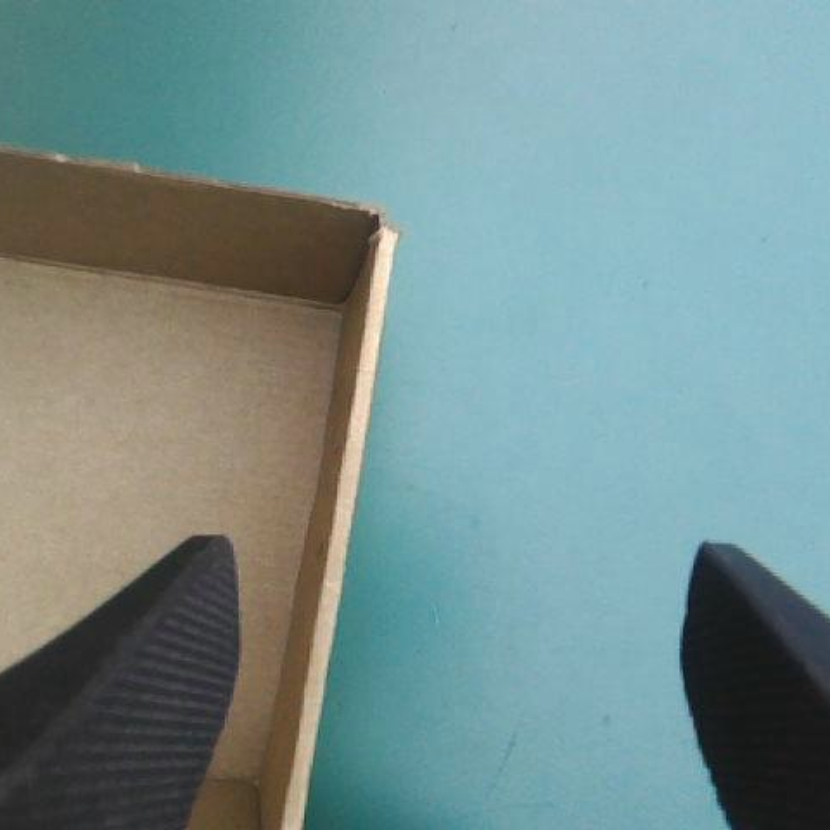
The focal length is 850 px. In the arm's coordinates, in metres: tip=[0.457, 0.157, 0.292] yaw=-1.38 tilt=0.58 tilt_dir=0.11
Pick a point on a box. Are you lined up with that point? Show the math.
Box: pixel (140, 350)
Where the gripper would land: (423, 574)
Gap right in the image ≈ -0.106 m
Gap up in the image ≈ 0.079 m
Image right, in the arm's axes = (cos(yaw), sin(yaw)) = (cos(-1.38), sin(-1.38)) = (0.190, -0.982)
Image up, in the arm's axes = (-sin(yaw), cos(yaw)) = (0.982, 0.190)
Move = gap right * image right + gap up * image up = -0.106 * (0.190, -0.982) + 0.079 * (0.982, 0.190) = (0.057, 0.119) m
New position = tip + move = (0.457, 0.157) + (0.057, 0.119) = (0.514, 0.276) m
Distance to move = sqrt(0.057^2 + 0.119^2) = 0.132 m
Lined up (within 0.02 m)? 0.132 >= 0.02, so no
